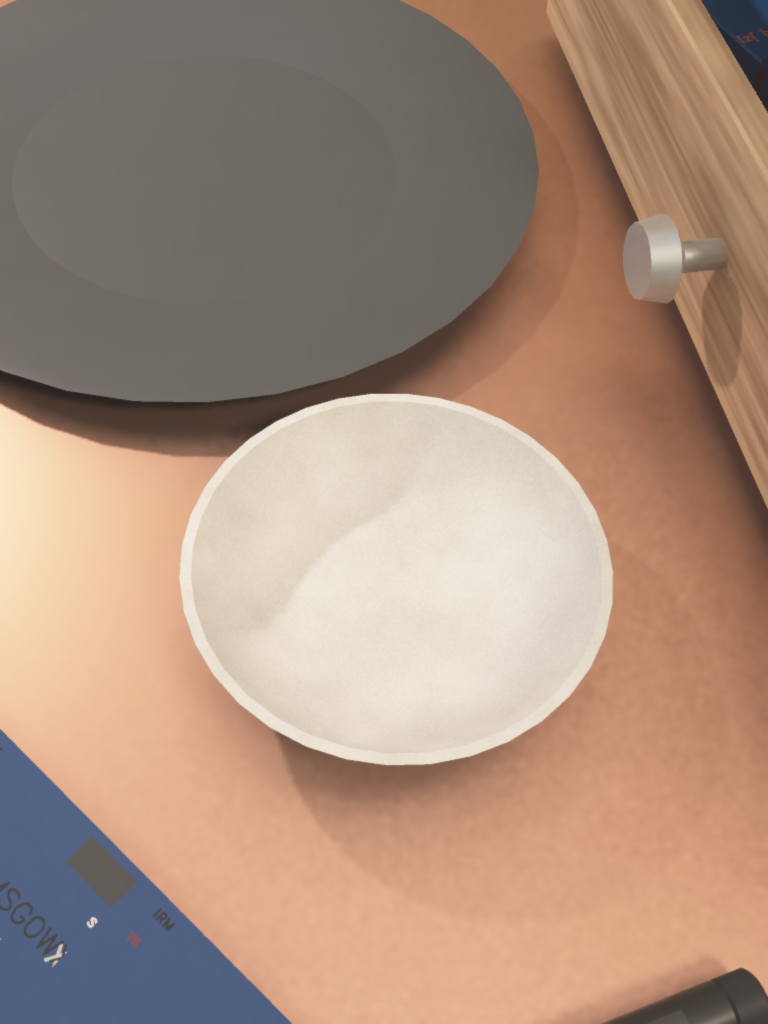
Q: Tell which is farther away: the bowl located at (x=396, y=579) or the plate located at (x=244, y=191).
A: the plate
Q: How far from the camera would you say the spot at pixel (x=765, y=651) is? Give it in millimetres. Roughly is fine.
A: 316 millimeters
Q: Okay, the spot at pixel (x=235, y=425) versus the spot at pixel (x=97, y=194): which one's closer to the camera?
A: the spot at pixel (x=235, y=425)
